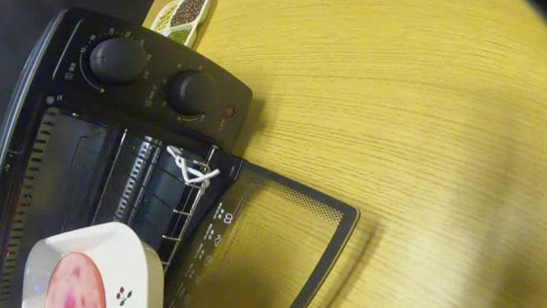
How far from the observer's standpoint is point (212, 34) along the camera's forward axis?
39.4 cm

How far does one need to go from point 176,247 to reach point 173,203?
44 millimetres

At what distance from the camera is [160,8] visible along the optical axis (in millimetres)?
572

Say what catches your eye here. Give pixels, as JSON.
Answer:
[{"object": "white plate", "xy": [126, 262]}, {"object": "wooden table", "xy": [431, 163]}, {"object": "black toaster oven", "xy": [67, 154]}, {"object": "wire rack", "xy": [165, 193]}, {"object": "round pink slice", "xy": [75, 307]}]

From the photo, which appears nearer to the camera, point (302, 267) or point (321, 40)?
point (302, 267)

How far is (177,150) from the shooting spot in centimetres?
25.6

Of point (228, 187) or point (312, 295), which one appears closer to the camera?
point (312, 295)

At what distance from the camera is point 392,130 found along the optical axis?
22.2 centimetres

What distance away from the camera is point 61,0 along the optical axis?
51.9 cm

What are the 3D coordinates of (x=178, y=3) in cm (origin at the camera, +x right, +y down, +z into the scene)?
(-11.9, -28.8, 46.0)

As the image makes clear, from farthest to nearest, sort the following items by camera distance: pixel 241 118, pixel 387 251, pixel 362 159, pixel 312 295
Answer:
1. pixel 241 118
2. pixel 362 159
3. pixel 387 251
4. pixel 312 295

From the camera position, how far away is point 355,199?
22.0cm

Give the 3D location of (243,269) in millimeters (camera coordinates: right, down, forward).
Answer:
(-21, 103, 240)

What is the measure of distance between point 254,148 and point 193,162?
0.204ft

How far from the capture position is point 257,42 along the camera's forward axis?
0.34 meters

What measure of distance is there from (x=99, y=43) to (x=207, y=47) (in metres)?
0.23

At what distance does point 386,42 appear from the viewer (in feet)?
0.81
